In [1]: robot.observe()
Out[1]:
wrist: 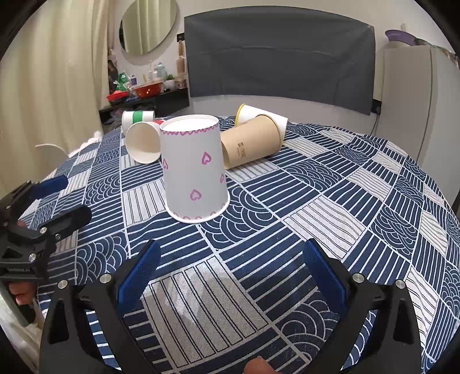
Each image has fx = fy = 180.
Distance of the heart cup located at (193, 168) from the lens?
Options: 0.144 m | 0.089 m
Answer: 0.144 m
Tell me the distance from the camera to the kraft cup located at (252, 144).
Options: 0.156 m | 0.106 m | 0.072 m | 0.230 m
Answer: 0.230 m
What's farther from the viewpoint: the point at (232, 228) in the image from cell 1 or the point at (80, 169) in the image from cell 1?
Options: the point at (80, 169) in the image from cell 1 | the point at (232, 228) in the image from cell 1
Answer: the point at (80, 169) in the image from cell 1
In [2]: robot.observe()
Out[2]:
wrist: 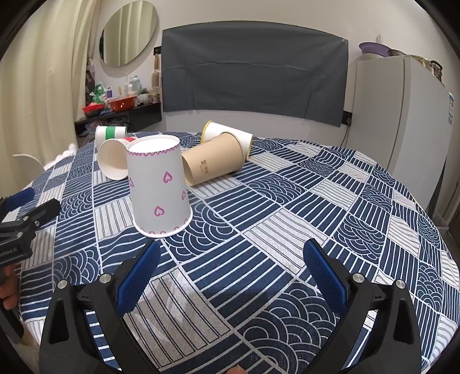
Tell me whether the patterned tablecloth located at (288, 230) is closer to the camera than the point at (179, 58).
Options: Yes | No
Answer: Yes
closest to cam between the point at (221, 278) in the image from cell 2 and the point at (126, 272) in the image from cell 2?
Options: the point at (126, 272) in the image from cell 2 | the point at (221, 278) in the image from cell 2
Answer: the point at (126, 272) in the image from cell 2
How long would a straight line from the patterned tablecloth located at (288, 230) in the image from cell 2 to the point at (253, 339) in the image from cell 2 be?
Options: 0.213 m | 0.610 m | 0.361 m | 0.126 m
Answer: 0.126 m
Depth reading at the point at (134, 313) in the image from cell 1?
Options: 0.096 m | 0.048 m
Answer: 0.096 m
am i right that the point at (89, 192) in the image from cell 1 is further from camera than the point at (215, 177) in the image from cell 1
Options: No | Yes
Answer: Yes
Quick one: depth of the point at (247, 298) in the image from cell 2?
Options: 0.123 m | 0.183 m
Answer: 0.123 m
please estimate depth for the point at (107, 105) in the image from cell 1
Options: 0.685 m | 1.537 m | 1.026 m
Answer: 1.026 m
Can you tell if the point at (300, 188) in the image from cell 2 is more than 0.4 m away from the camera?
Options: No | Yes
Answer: No
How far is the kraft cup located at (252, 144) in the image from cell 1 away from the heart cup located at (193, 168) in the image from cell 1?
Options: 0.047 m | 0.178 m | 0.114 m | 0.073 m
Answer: 0.114 m
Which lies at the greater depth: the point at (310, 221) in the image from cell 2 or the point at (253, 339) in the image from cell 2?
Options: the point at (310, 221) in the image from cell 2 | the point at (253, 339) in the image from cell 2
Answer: the point at (310, 221) in the image from cell 2
